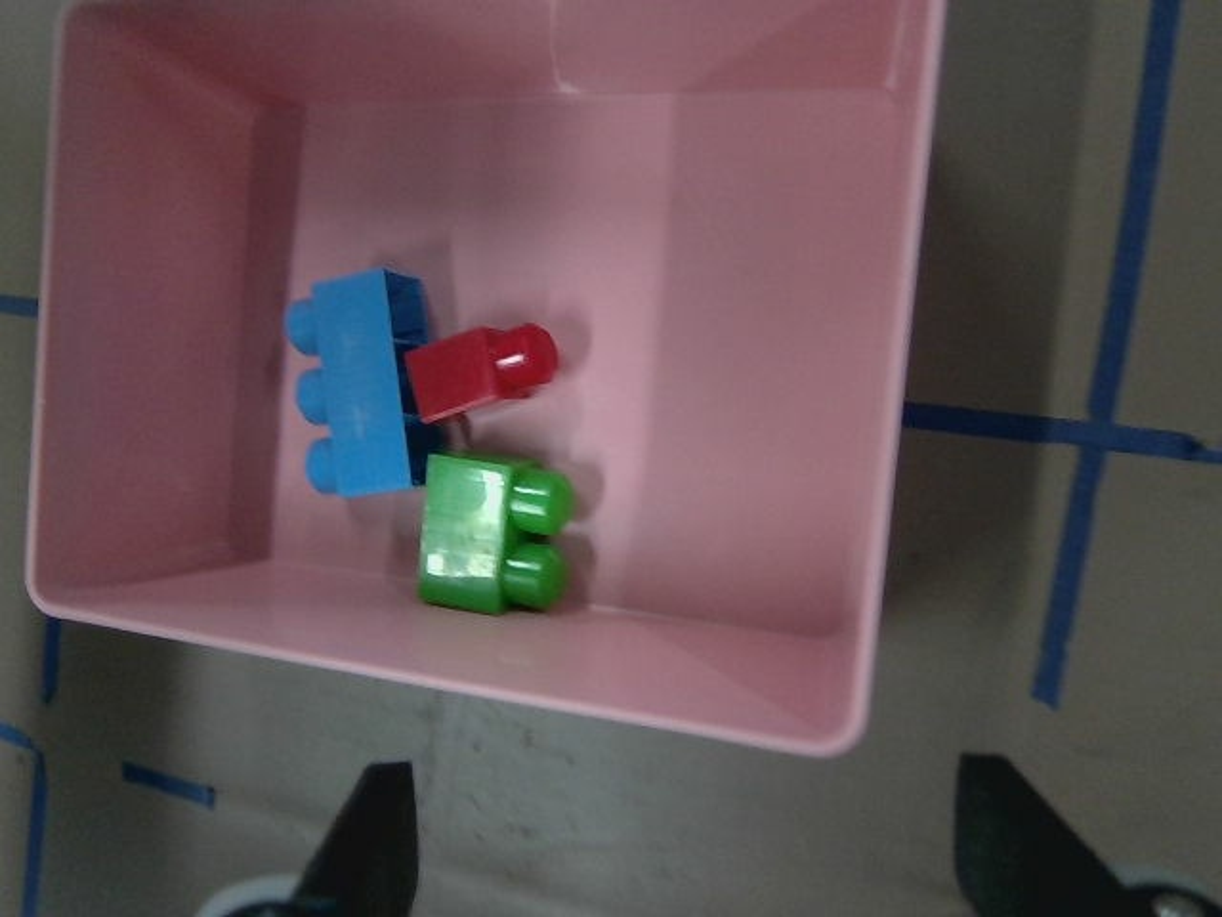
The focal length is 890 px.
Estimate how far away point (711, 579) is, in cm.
37.4
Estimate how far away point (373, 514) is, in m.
0.422
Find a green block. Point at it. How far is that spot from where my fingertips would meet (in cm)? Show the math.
Where the fingertips would meet: at (680, 778), depth ~ 16.0 cm
Green block: at (493, 511), depth ~ 36.5 cm
Forward = object depth - fingertip depth = 36.5 - 16.0 = 20.5 cm
Right of the fingertips ~ -6.2 cm
Down from the fingertips ~ -3.6 cm
Distance = sqrt(forward**2 + right**2 + down**2) = sqrt(20.5**2 + (-6.2)**2 + (-3.6)**2) = 21.7 cm
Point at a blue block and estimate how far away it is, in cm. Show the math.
Location: (363, 319)
Opposite edges: (350, 276), (379, 492)
Size in the image = sqrt((379 - 350)**2 + (492 - 276)**2) = 218 px
Real size ~ 9.4 cm
Depth = focal length * real size / size in the image = 890 * 9.4 / 218 = 38.4 cm
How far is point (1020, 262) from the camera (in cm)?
33.5
